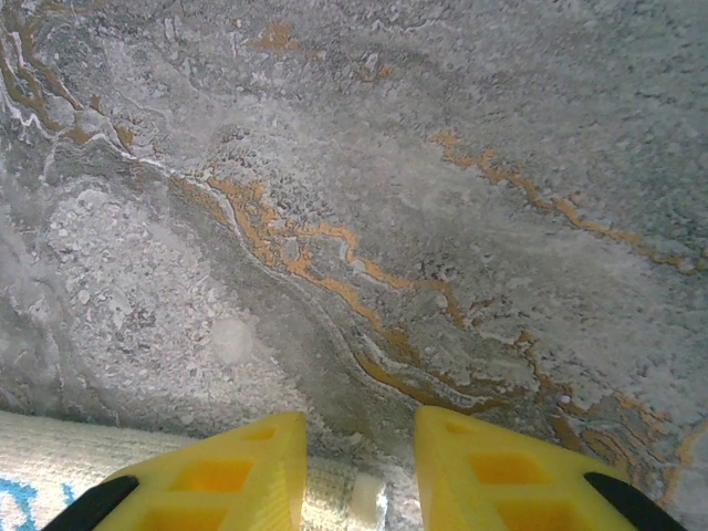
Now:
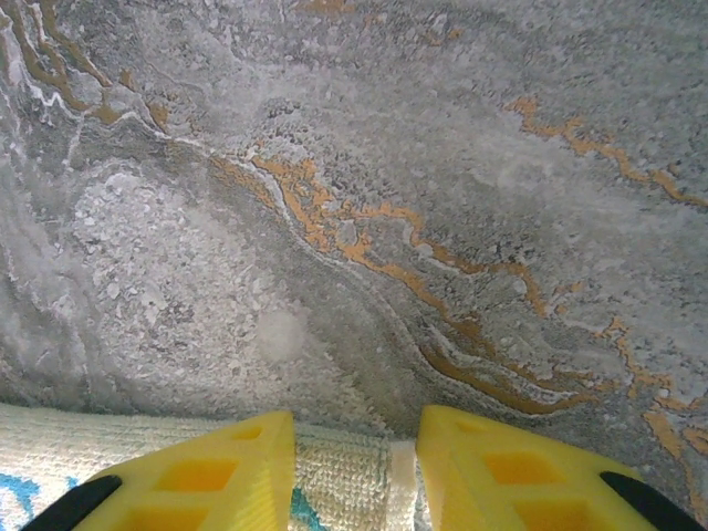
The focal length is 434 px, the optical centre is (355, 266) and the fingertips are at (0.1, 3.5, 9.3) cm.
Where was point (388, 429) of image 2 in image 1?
[326, 427]
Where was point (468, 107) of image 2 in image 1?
[396, 138]
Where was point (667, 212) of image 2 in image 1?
[568, 237]
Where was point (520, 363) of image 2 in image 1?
[442, 370]
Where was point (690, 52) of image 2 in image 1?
[587, 95]
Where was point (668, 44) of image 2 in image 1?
[568, 87]
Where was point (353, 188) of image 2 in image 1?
[296, 208]
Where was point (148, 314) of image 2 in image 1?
[115, 319]
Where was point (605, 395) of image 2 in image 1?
[516, 400]
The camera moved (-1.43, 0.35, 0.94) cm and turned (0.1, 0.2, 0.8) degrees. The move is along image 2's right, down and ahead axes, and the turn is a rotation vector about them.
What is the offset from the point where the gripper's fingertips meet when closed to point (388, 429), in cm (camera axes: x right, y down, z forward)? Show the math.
Same point in image 1: (326, 427)
Lens distortion: small
Without the rotation = (326, 427) rotated by (-0.1, -0.2, -0.8) degrees = (327, 428)
Disparity in x = 327 - 388 = -61 px
Pixels from centre = 327 - 355 = -28 px
Depth = (focal length * move right - pixels from centre * move ahead) / disparity = (434 * (-1.43) - (-28) * 0.94) / (-61) = (-620.62 - (-26.32)) / (-61) = -594.3 / (-61) = 9.7 cm
Right of the camera = (x - centre x) * depth / focal length = (388 - 355) * 9.7 / 434 = 0.7 cm
Down from the camera = (y - centre y) * depth / focal length = (429 - 266) * 9.7 / 434 = 3.6 cm
Offset = (right, down, depth) - fingertips = (0.7, 3.6, 9.7) - (0.1, 3.5, 9.3) = (0.6, 0.1, 0.4) cm
Would closing now pinch that exact spot? yes
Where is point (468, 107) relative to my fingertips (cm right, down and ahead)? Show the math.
Same point in image 1: (396, 138)
Lens distortion: small
Without the rotation = (396, 138) rotated by (-0.1, -0.2, -0.8) degrees = (393, 138)
Disparity in x = 393 - 468 = -75 px
Pixels from centre = 393 - 355 = 38 px
Depth = (focal length * move right - pixels from centre * move ahead) / disparity = (434 * (-1.43) - 38 * 0.94) / (-75) = (-620.62 - 35.72) / (-75) = -656.34 / (-75) = 8.8 cm
Right of the camera = (x - centre x) * depth / focal length = (468 - 355) * 8.8 / 434 = 2.3 cm
Down from the camera = (y - centre y) * depth / focal length = (107 - 266) * 8.8 / 434 = -3.2 cm
Offset = (right, down, depth) - fingertips = (2.3, -3.2, 8.8) - (0.1, 3.5, 9.3) = (2.2, -6.7, -0.5) cm
Would closing now pinch that exact spot? no
